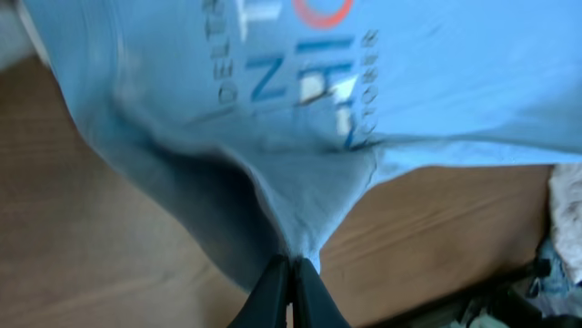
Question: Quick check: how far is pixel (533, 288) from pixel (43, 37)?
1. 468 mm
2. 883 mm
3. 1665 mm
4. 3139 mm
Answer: 2

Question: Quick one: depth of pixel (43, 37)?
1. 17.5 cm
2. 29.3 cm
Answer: 1

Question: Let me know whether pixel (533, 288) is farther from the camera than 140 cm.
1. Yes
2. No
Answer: 2

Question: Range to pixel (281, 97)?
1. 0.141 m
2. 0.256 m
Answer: 2

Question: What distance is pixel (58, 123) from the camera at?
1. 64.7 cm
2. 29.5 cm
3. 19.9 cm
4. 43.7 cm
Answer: 3

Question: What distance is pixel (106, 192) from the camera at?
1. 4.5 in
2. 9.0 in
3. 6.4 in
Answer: 2

